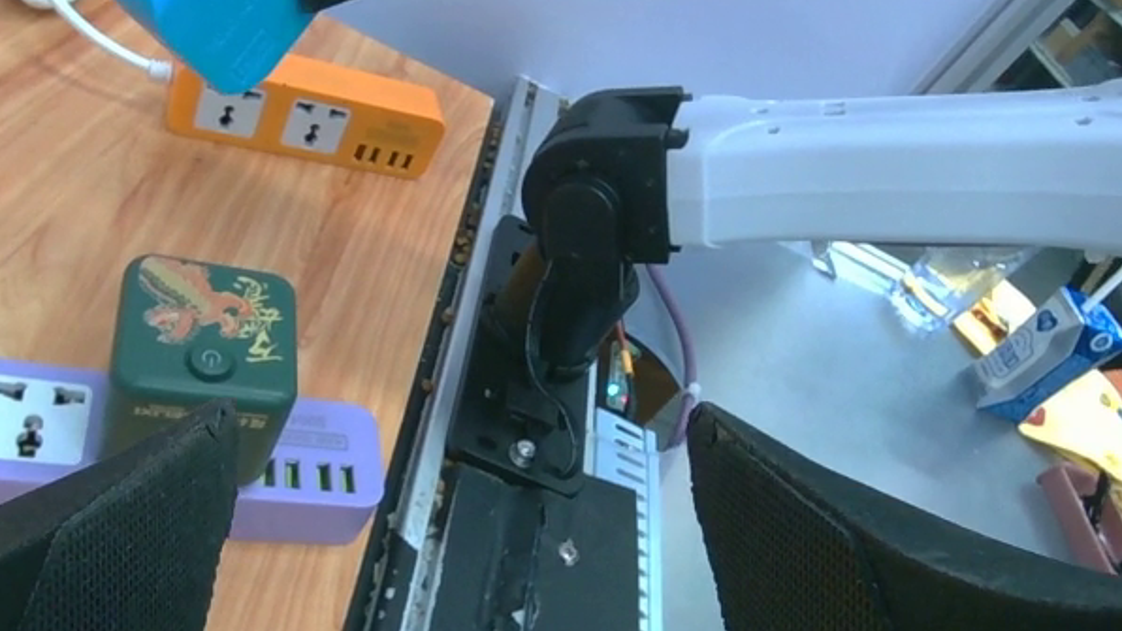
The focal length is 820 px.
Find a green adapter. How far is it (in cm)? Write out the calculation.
Position in the image: (206, 321)
Endpoints: (112, 355), (296, 386)
Span in pixels = √((296 − 112)² + (386 − 355)²) = 187 px
True span ≈ 5.5 cm
Depth = focal length × true span ÷ span in pixels = 820 × 5.5 ÷ 187 = 24.1 cm
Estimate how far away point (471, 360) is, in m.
0.425
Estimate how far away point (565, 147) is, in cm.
35.7
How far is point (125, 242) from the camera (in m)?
0.388
